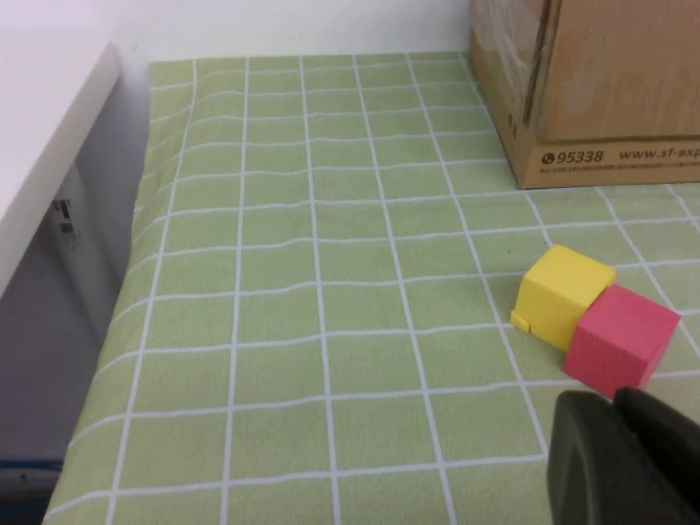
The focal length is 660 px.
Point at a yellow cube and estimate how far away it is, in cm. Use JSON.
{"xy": [564, 281], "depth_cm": 33.8}
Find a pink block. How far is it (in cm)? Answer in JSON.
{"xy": [623, 334], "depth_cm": 31.1}
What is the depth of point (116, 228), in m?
0.753
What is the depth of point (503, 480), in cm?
29.5
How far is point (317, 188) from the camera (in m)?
0.464
